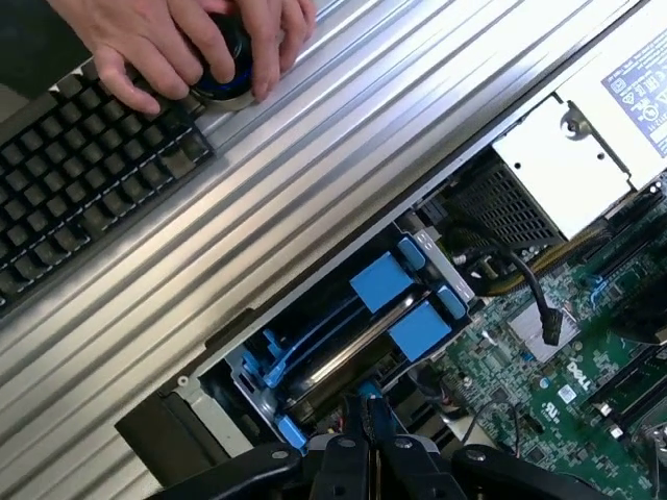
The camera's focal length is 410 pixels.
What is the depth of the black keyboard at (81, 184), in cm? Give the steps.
True size ≈ 11.9 cm
Edge pixels: (26, 109), (113, 227)
Size in the image = √((113 - 26)² + (227 - 109)²) = 147 px
Depth = focal length × true size / size in the image = 410 × 11.9 / 147 = 33.2 cm
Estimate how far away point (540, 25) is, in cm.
38.5
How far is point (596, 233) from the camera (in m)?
0.269
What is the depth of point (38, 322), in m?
0.361
